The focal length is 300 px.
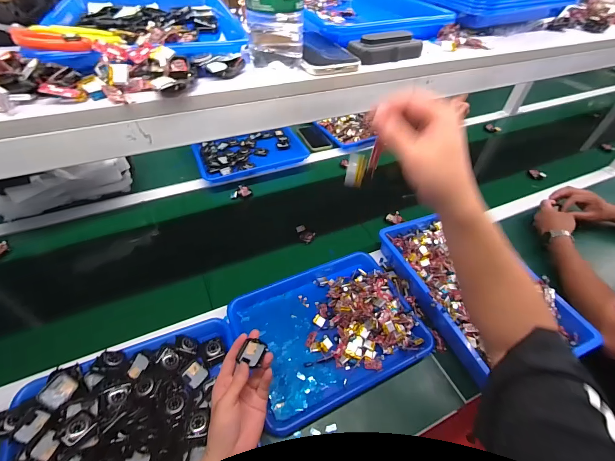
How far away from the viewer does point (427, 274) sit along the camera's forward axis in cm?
62.0

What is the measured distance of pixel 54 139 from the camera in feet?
0.996

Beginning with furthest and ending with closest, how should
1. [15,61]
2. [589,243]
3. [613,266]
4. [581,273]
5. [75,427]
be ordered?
[589,243] → [613,266] → [581,273] → [75,427] → [15,61]

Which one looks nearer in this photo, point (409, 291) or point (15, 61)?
point (15, 61)

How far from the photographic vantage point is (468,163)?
0.303 metres

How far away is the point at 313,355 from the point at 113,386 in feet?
1.025

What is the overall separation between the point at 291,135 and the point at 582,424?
93.2 centimetres

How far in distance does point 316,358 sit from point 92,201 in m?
0.725

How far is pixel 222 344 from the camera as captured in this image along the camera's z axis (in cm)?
53.1

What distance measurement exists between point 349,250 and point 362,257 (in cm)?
8.1

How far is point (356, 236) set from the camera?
75.4cm

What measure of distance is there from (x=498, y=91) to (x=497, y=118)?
0.321 ft

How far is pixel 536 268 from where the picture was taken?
2.457ft

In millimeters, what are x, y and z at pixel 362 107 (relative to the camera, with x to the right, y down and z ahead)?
(65, -146, 357)

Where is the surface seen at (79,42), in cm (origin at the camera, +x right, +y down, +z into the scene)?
(-22.6, -18.7, 29.8)

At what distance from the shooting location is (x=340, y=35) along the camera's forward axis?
0.433 m

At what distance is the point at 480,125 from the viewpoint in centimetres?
110.8

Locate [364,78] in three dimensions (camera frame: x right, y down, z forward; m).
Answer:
(0.076, -0.202, 0.399)

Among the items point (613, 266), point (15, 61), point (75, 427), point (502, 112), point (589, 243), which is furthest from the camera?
point (502, 112)

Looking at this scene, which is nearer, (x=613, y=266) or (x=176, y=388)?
(x=176, y=388)

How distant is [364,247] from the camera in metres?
0.738

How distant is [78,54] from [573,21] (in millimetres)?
817

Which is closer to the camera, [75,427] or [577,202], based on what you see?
[75,427]
